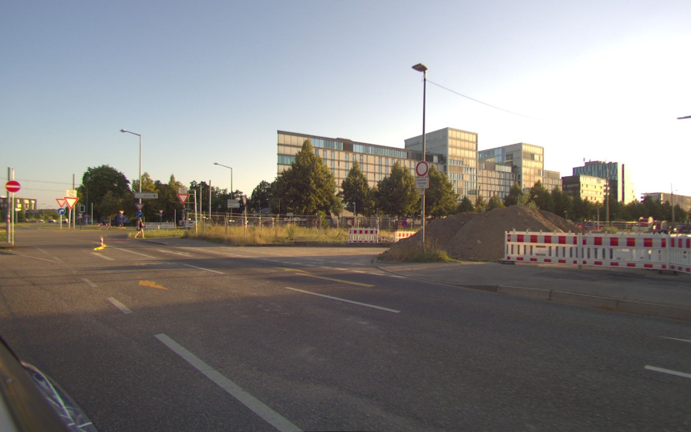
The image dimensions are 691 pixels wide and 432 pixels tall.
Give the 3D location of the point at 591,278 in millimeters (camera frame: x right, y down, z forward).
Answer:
(5924, 1451, 8473)

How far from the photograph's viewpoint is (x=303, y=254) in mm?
17819

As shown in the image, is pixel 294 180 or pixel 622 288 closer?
pixel 622 288

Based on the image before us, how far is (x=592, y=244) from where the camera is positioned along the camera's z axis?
1108 centimetres

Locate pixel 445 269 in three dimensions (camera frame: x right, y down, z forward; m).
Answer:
(3.17, 1.59, 10.81)

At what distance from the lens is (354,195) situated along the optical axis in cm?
6424

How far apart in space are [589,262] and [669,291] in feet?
15.8

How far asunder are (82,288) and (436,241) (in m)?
13.3

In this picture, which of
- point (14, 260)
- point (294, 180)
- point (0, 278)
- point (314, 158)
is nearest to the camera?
point (0, 278)

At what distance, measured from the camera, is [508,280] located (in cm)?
832

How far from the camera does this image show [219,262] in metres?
12.9

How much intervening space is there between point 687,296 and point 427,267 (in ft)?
20.4

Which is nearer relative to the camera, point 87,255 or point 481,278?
point 481,278

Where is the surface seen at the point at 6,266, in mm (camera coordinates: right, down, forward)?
(-10511, 1600, 11312)

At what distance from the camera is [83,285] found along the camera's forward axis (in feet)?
26.1

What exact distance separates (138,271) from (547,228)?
1560cm

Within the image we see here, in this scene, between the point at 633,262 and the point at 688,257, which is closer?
the point at 688,257

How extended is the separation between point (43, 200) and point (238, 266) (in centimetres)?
2849

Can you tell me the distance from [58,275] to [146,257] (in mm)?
5273

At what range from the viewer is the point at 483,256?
1434 centimetres

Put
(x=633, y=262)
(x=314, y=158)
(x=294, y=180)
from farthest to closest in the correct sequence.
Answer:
(x=314, y=158)
(x=294, y=180)
(x=633, y=262)

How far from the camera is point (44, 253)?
15.6 meters

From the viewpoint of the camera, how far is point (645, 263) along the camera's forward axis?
1037cm
